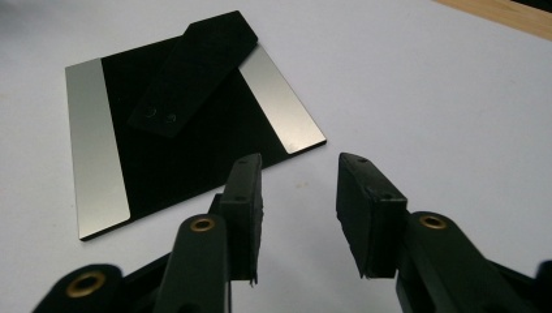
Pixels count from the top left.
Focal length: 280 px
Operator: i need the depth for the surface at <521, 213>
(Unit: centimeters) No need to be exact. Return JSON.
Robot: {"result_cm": 17}
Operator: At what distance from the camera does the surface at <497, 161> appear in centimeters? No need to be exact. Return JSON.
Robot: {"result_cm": 19}
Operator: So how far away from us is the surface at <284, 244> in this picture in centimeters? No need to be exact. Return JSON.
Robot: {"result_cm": 16}
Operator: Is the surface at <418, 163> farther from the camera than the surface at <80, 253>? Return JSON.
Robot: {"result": true}
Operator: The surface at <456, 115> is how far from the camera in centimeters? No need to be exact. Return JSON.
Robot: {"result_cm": 21}
